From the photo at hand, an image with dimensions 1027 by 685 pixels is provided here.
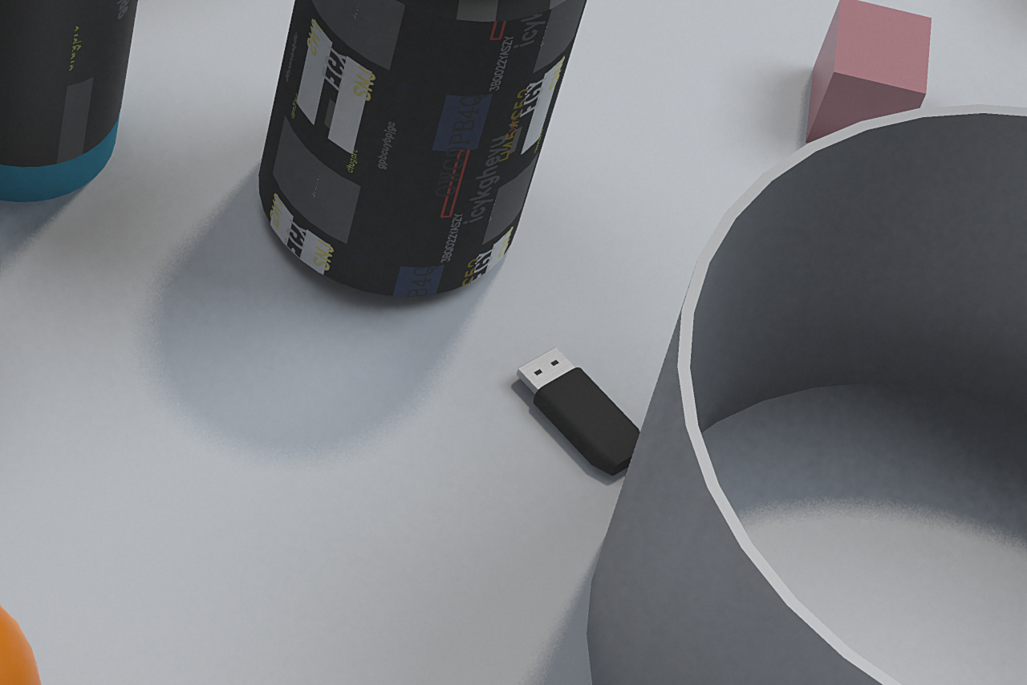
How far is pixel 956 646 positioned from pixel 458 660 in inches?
5.32

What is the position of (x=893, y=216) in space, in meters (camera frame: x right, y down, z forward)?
(0.100, -0.033, 0.878)

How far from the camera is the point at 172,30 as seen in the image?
97.4 cm

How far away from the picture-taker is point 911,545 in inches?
35.61

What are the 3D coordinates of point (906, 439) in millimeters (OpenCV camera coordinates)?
(109, 27, 927)

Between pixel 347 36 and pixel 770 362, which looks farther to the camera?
pixel 770 362

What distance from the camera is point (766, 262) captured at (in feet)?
2.826

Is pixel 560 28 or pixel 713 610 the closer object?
pixel 713 610

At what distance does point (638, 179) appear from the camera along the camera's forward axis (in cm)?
97.3

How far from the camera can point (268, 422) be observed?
2.928ft

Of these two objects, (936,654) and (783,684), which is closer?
(783,684)

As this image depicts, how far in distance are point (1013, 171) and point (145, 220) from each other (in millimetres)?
240

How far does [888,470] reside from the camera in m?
0.919

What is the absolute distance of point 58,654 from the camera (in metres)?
0.835

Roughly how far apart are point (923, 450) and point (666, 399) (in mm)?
156

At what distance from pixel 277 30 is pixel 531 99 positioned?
135 mm

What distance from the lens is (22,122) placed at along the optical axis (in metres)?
0.896
